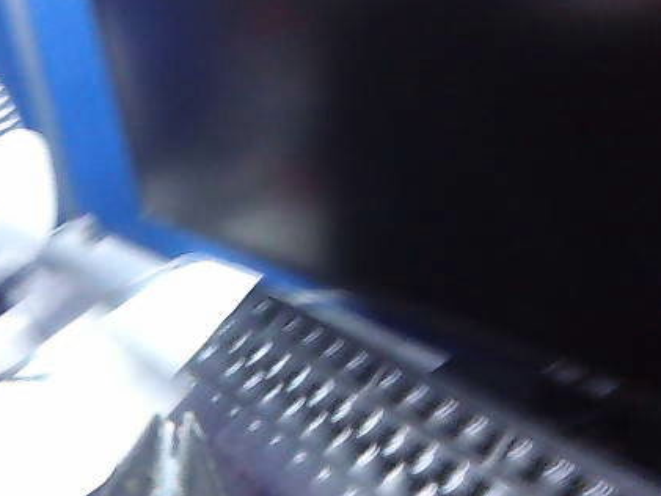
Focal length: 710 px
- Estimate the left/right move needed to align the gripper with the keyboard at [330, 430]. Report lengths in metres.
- 0.059 metres right
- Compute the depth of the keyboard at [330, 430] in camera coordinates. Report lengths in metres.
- 0.431 metres
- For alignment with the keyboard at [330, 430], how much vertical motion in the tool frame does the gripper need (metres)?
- 0.290 metres down
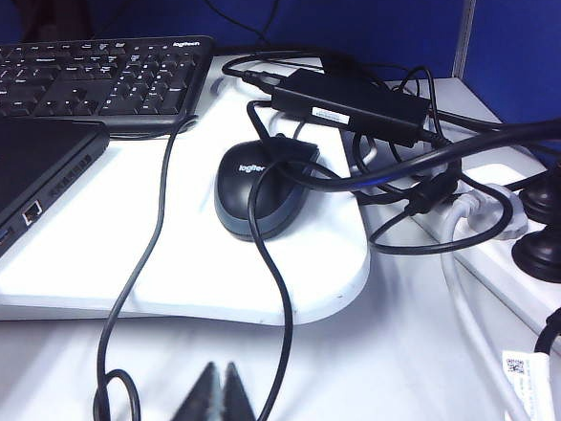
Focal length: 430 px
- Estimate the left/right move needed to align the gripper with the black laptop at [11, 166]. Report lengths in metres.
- 0.177 metres left
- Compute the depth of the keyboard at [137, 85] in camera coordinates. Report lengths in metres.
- 0.418 metres
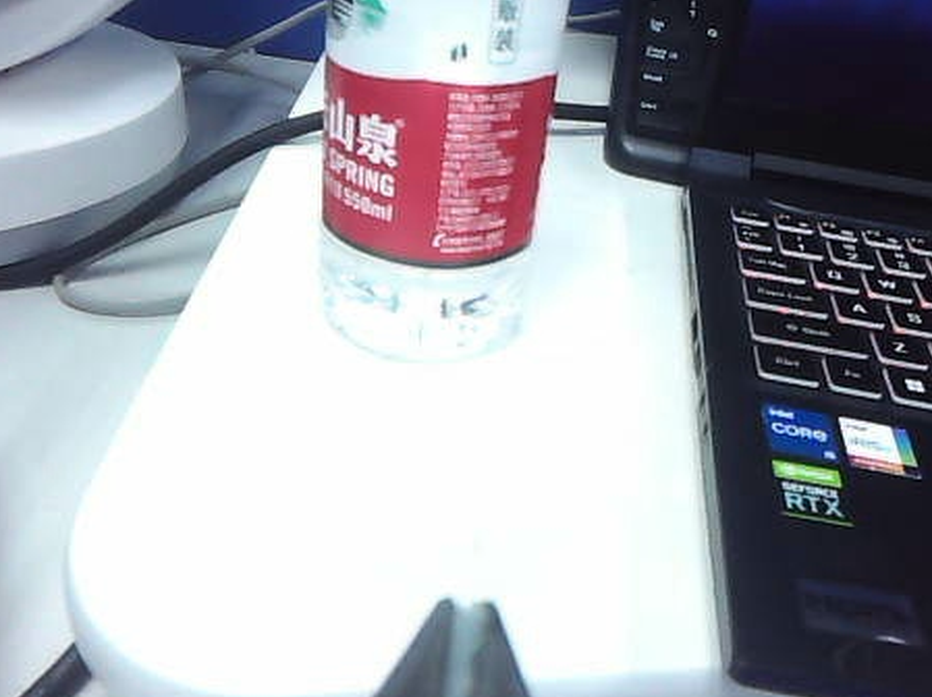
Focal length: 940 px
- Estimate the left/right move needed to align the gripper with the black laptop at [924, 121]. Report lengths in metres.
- 0.149 metres right
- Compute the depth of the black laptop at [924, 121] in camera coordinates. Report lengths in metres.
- 0.367 metres
